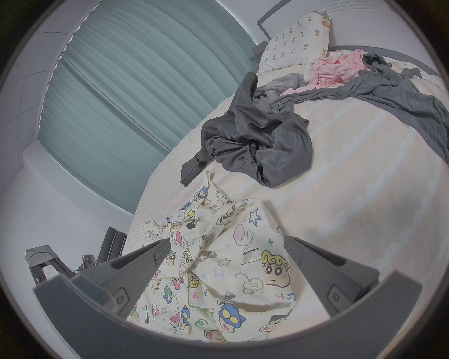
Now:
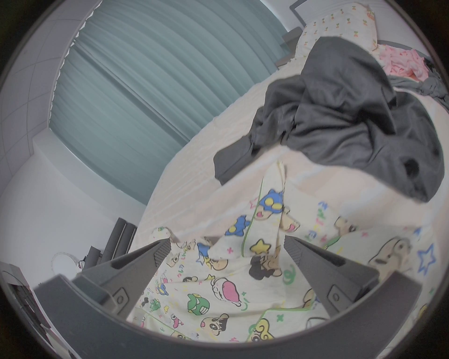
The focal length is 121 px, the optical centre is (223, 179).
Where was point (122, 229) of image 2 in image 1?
[113, 238]
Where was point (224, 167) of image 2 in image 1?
[185, 175]
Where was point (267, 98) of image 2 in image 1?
[202, 134]
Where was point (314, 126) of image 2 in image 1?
[221, 150]
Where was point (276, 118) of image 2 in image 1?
[206, 146]
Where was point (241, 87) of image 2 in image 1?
[214, 100]
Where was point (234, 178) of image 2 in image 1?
[191, 182]
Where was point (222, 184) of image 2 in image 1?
[185, 186]
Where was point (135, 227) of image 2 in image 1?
[125, 235]
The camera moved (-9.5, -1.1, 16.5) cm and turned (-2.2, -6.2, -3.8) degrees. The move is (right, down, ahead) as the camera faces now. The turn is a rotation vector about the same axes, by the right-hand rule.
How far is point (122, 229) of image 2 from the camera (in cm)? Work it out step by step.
In image 1: (113, 238)
Lens distortion: too large to triangulate
Estimated depth ≈ 156.3 cm
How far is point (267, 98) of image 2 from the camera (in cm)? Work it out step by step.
In image 1: (202, 134)
Lens distortion: too large to triangulate
Estimated depth ≈ 17.9 cm
